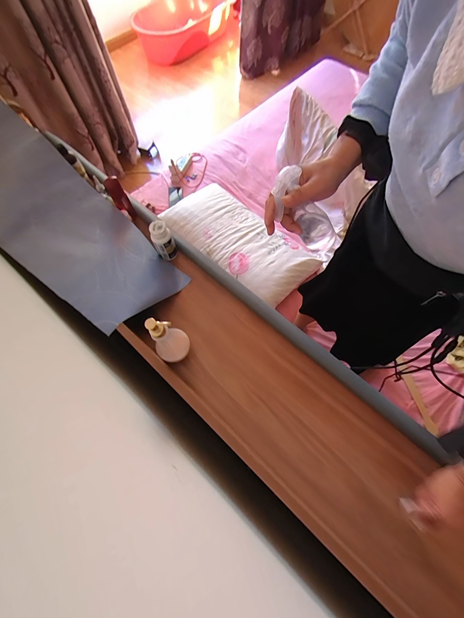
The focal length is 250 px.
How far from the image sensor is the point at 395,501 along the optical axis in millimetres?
481

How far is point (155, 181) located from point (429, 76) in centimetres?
146.0

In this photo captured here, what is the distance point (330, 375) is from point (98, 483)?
606 millimetres

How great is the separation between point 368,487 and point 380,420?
136 mm

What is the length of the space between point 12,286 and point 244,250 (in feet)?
2.621

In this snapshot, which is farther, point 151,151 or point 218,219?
point 151,151

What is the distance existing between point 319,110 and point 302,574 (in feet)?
5.189

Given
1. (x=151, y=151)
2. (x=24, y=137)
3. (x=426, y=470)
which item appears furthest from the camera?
(x=151, y=151)

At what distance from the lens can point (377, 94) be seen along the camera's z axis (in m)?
0.343

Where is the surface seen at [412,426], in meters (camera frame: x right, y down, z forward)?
(0.384, 0.250, 0.541)

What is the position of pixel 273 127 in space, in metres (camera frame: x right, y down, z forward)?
(0.259, -1.126, 1.579)

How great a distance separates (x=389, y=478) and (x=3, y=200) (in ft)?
3.389

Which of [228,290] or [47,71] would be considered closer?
[228,290]

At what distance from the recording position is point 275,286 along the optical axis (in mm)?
1040

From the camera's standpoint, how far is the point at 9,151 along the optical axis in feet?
2.008

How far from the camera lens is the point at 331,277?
0.773 m

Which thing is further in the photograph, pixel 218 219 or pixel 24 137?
pixel 218 219

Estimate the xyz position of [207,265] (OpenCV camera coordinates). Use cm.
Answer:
(-6.8, -12.0, 70.2)

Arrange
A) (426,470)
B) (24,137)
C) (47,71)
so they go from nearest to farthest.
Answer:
(426,470)
(24,137)
(47,71)

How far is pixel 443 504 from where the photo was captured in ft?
1.348

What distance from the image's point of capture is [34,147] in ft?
2.087

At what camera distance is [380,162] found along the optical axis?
362 millimetres

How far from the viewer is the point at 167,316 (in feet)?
2.049
